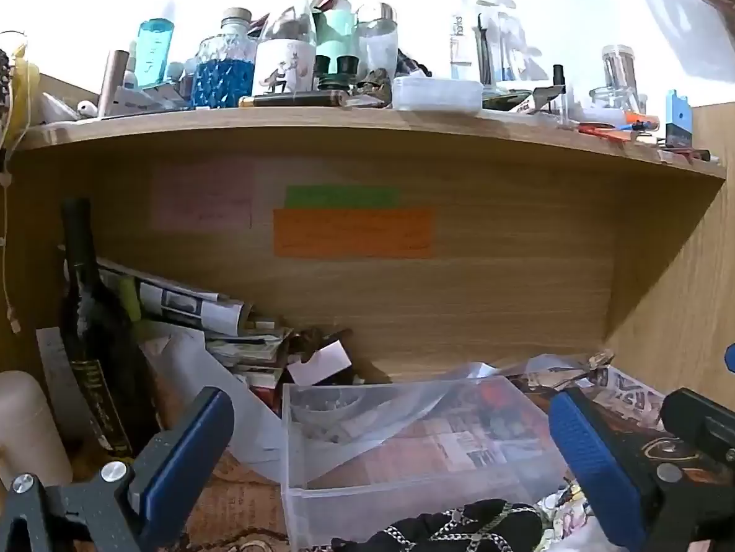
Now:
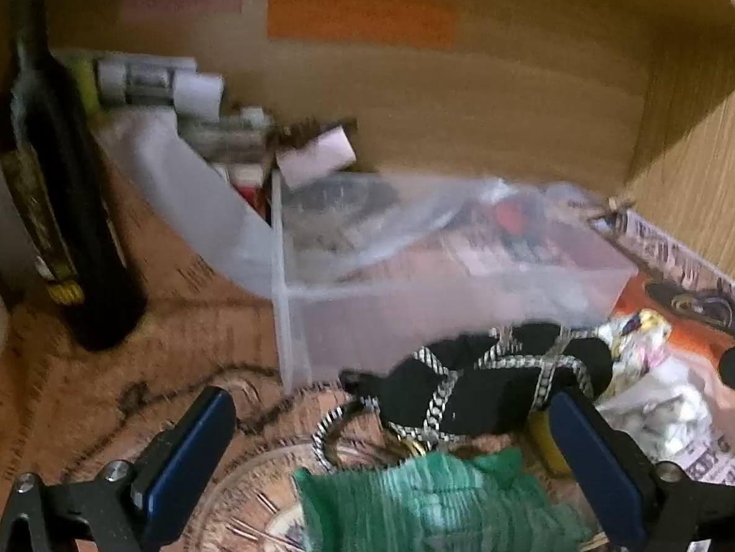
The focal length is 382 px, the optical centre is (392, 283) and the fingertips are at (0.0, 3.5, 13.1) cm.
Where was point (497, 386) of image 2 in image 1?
out of view
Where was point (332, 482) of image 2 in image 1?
out of view
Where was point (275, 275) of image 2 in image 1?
[283, 464]
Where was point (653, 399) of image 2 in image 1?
out of view
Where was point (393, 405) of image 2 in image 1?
out of view
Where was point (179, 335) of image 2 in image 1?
[213, 503]
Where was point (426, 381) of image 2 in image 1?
[389, 549]
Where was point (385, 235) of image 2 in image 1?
[377, 426]
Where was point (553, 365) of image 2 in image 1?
[480, 538]
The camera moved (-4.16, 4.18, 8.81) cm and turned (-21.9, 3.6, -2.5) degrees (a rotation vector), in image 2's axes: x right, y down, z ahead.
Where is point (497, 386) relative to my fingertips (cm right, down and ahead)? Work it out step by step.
In image 1: out of view, so can't triangulate
Depth by eye ~ 17.4 cm
Right of the camera ~ 5.0 cm
Down from the camera ~ 4.9 cm
Offset = (right, down, depth) - fingertips = (5.0, 4.9, 17.4) - (0.0, 3.5, 13.1) = (5.0, 1.4, 4.3) cm
If I closed now, would that point be between the fingertips? no
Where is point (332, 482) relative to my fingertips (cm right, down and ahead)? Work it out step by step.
In image 1: out of view, so can't triangulate
Depth by eye ~ 13.9 cm
Right of the camera ~ -2.4 cm
Down from the camera ~ 8.1 cm
Offset = (right, down, depth) - fingertips = (-2.4, 8.1, 13.9) - (0.0, 3.5, 13.1) = (-2.4, 4.6, 0.8) cm
If I closed now, would that point be between the fingertips? no
